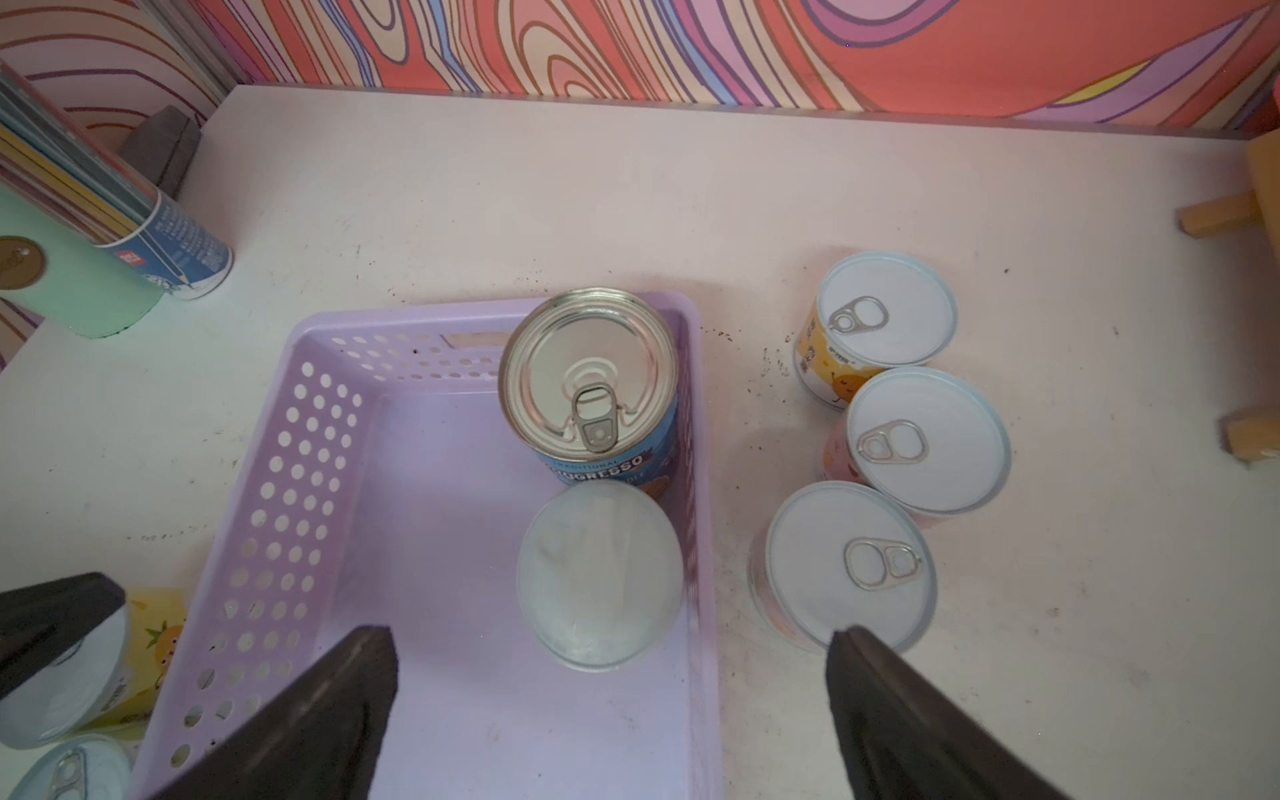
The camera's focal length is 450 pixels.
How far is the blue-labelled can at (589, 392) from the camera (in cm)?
21.7
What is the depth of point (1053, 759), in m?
0.222
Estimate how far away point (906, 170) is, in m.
0.382
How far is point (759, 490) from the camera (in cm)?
29.1
